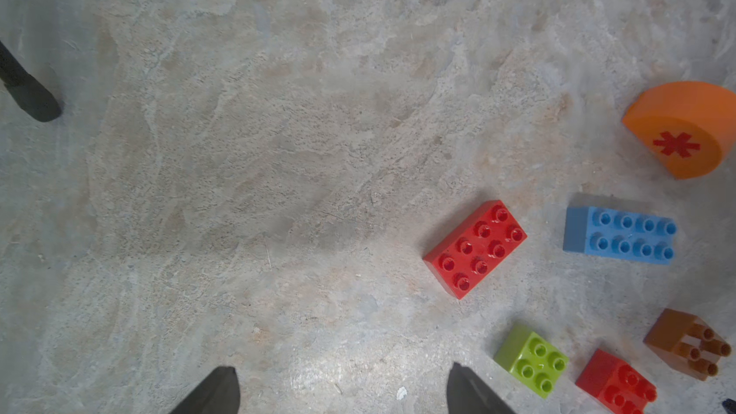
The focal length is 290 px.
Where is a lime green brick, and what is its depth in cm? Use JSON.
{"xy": [528, 357], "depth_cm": 19.8}
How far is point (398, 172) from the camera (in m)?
0.21
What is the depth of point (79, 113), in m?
0.20
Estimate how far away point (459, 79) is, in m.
0.21
